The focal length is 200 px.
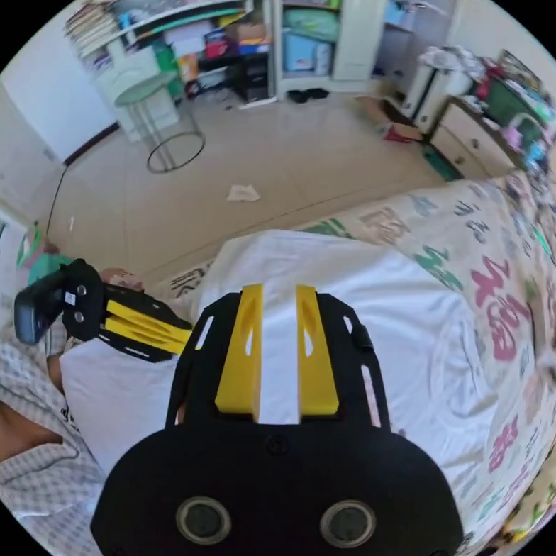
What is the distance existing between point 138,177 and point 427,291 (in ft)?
4.62

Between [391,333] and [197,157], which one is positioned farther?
[197,157]

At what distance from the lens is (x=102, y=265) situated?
780 millimetres

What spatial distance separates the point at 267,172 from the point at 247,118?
58.9 centimetres

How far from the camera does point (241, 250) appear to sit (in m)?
0.27

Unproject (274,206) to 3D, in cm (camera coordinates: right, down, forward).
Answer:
(-1.4, -32.2, 86.0)

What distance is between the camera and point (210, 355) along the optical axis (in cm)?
7.2

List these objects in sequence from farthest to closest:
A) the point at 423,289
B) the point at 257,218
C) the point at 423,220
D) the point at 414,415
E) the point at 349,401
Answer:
the point at 257,218
the point at 423,220
the point at 423,289
the point at 414,415
the point at 349,401

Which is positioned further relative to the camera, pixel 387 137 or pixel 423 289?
pixel 387 137

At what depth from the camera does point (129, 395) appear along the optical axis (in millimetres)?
190

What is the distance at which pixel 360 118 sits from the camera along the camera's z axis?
1128mm

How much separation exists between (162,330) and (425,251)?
0.39 metres

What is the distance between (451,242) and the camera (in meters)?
0.28

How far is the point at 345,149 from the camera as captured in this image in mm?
996

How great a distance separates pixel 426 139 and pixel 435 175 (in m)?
0.28

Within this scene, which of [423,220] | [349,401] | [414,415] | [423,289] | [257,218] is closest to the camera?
[349,401]

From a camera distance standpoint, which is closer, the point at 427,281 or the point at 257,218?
the point at 427,281

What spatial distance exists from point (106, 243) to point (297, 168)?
3.527 ft

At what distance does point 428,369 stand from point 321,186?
0.90 m

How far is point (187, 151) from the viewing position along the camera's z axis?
3.230 feet

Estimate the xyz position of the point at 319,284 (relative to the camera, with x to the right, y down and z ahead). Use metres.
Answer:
(0.053, 0.008, 0.248)

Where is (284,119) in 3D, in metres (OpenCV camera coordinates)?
(0.038, -1.041, 1.080)

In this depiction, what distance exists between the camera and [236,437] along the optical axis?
0.140ft
